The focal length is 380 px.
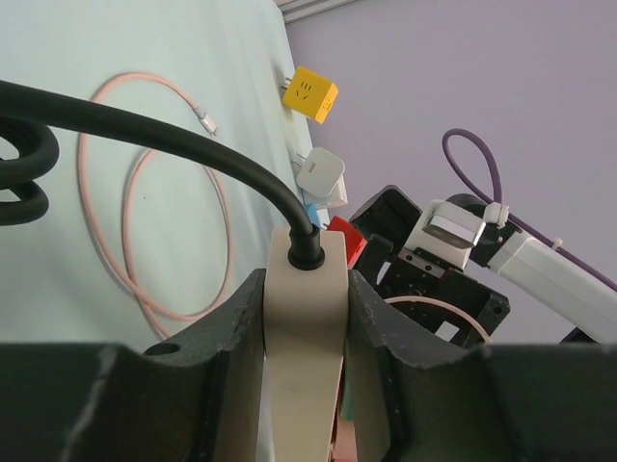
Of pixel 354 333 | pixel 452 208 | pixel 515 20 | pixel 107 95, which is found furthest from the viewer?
pixel 515 20

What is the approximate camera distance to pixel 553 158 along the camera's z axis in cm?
69.1

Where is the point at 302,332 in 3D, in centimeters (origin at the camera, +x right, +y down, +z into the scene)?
(-0.3, 3.3, 12.7)

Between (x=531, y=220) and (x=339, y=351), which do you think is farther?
(x=531, y=220)

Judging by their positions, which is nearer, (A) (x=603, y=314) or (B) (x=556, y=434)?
(B) (x=556, y=434)

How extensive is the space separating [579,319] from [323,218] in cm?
41.1

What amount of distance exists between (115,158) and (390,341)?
0.578 ft

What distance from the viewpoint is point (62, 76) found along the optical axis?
170mm

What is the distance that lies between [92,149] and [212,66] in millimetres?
194

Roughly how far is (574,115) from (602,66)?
84 millimetres

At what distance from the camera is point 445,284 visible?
343 mm

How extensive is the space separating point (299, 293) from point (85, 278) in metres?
0.103

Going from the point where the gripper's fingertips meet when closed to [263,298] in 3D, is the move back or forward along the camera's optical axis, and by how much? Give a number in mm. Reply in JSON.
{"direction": "back", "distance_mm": 27}

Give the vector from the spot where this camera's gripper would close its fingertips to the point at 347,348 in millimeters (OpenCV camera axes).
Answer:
(15, 24, -13)

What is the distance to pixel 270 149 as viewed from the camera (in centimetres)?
46.3

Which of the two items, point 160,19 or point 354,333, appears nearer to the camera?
point 354,333

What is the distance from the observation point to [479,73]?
2.248 ft

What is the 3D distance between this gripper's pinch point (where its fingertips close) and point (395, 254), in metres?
0.241

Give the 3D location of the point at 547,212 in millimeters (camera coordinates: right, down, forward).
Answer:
(451, -42, 716)

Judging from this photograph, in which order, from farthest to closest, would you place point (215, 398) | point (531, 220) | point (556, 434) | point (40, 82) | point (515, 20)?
1. point (531, 220)
2. point (515, 20)
3. point (40, 82)
4. point (215, 398)
5. point (556, 434)

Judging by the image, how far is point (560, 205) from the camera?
2.323 ft

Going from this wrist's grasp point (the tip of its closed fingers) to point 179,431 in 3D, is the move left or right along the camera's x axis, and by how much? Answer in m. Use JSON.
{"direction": "left", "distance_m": 0.017}

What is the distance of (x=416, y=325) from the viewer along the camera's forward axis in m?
0.093

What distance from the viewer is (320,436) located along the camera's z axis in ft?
0.551

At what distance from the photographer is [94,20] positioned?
0.649 feet

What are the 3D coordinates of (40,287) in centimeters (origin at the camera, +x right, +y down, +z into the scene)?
(-10.3, 2.0, 14.2)

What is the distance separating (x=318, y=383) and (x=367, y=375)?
0.057 metres
